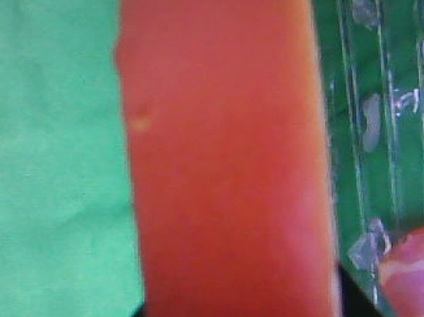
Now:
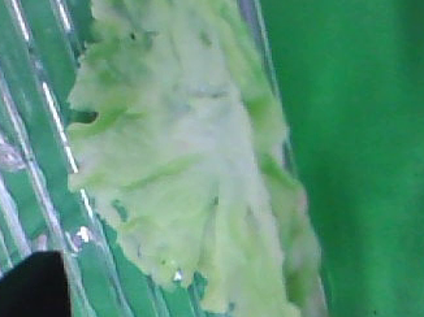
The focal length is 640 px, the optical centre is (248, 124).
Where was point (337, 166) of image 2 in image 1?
out of view
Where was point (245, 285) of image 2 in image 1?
out of view
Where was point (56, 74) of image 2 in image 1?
out of view
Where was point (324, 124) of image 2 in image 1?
out of view
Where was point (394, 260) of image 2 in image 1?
out of view
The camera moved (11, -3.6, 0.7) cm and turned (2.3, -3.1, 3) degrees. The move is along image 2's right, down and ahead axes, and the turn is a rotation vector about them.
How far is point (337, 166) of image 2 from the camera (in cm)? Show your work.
Same point in image 1: out of view, so can't triangulate
Estimated depth ≈ 18.0 cm
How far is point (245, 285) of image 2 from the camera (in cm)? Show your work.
Same point in image 1: out of view, so can't triangulate
Estimated depth ≈ 17.7 cm
